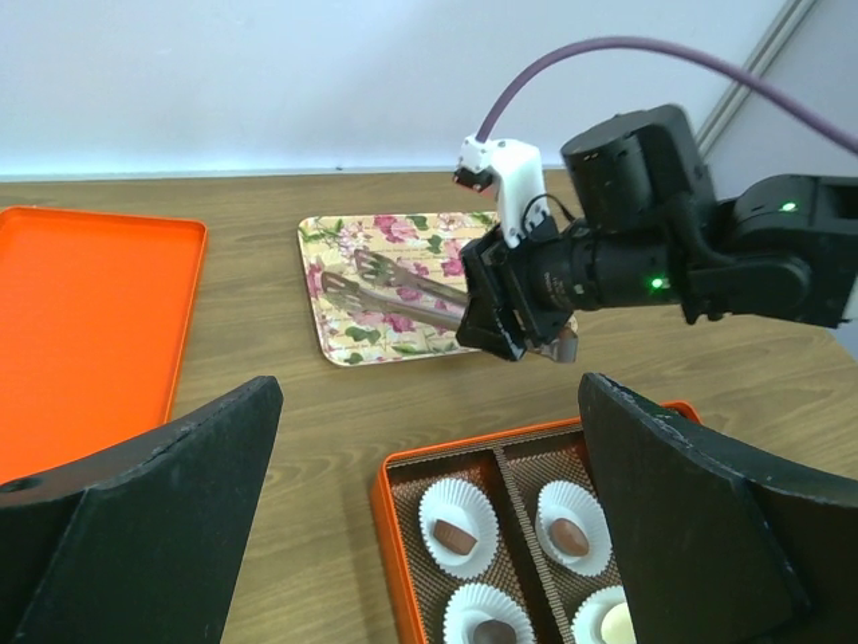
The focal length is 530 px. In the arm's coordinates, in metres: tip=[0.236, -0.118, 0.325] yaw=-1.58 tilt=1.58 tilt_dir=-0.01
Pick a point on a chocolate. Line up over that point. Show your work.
Chocolate: at (451, 537)
Going straight down, the gripper lands at: (343, 616)
Gap right in the picture: about 0.080 m
Gap up in the picture: about 0.058 m
Picture right, in the arm's axes = (cos(yaw), sin(yaw)) = (cos(-1.58), sin(-1.58)) = (-0.009, -1.000)
Picture up, in the arm's axes = (-sin(yaw), cos(yaw)) = (1.000, -0.009)
Move = gap right * picture right + gap up * picture up = 0.080 * (-0.009, -1.000) + 0.058 * (1.000, -0.009) = (0.057, -0.081) m
Target = tip + move = (0.236, -0.118) + (0.057, -0.081) = (0.293, -0.199) m
Distance to move = sqrt(0.057^2 + (-0.081)^2) = 0.099 m
Lined up already (within 0.02 m)? 0.099 >= 0.02, so no
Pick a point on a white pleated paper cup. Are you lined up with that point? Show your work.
White pleated paper cup: at (453, 502)
Going straight down, the gripper lands at: (343, 616)
Gap right in the picture: about 0.084 m
Gap up in the picture: about 0.088 m
Picture right, in the arm's axes = (cos(yaw), sin(yaw)) = (cos(-1.58), sin(-1.58)) = (-0.009, -1.000)
Picture up, in the arm's axes = (-sin(yaw), cos(yaw)) = (1.000, -0.009)
Move = gap right * picture right + gap up * picture up = 0.084 * (-0.009, -1.000) + 0.088 * (1.000, -0.009) = (0.087, -0.085) m
Target = tip + move = (0.236, -0.118) + (0.087, -0.085) = (0.323, -0.203) m
Distance to move = sqrt(0.087^2 + (-0.085)^2) = 0.122 m
Lined up (within 0.02 m)? 0.122 >= 0.02, so no
